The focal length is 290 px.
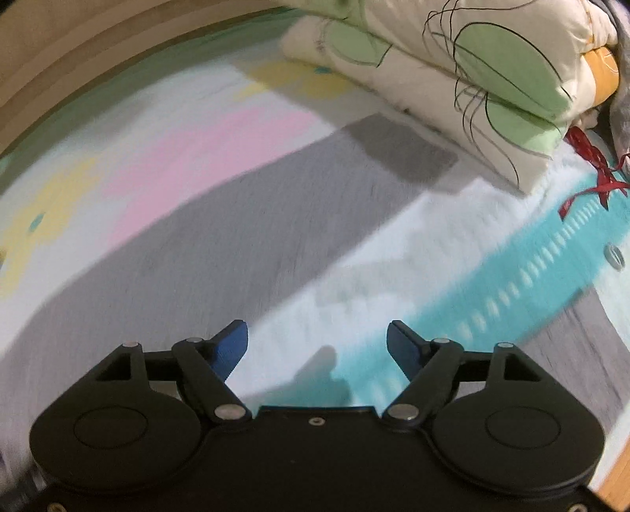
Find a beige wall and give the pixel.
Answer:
[79,51]

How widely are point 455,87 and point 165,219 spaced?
34.9 cm

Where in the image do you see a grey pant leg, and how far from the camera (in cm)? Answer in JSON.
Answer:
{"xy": [189, 243], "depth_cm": 26.0}

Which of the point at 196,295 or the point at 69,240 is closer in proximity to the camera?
the point at 196,295

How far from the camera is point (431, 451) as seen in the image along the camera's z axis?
0.045 metres

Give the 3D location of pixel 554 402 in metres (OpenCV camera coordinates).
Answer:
(0.057, 0.034, 0.048)

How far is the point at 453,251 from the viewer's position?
8.95 inches

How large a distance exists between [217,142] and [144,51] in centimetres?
65.0

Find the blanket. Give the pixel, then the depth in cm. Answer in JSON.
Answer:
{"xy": [393, 256], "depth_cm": 23.1}

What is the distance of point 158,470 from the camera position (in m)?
0.036

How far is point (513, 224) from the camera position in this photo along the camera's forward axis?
0.773 ft

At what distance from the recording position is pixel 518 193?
254 mm

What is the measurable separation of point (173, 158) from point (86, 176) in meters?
0.200

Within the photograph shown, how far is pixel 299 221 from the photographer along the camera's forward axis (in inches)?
10.13

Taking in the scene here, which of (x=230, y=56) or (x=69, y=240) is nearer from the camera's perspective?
(x=69, y=240)

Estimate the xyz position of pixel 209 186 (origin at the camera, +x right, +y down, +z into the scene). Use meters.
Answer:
(-0.120, -0.081, 0.293)

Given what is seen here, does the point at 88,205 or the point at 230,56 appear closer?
the point at 88,205

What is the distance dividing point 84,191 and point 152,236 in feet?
0.718

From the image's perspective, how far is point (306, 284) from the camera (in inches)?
8.97

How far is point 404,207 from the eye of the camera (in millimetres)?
253

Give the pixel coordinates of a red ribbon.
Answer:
(602, 177)
